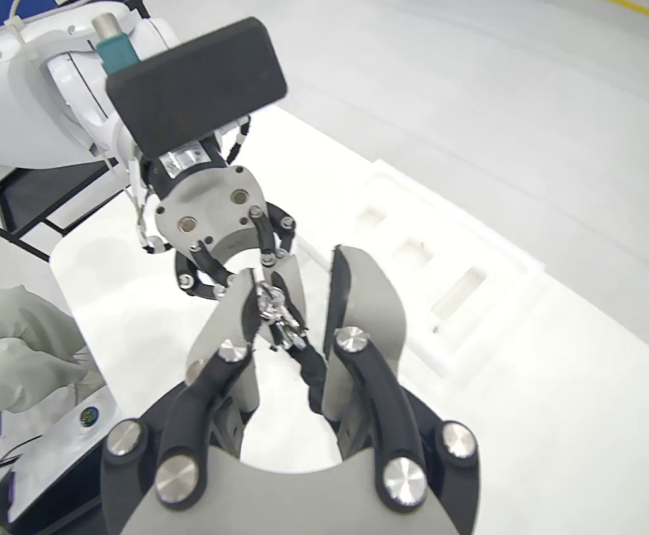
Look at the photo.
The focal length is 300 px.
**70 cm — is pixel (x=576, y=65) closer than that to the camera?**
nope

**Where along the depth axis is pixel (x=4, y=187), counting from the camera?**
101.2 cm.

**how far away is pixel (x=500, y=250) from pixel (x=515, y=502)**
I get 31.6 cm.

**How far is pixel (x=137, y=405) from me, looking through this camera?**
It's about 42.3 cm away.

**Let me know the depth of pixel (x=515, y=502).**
About 33.6 cm from the camera.

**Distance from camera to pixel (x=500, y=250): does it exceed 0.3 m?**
yep

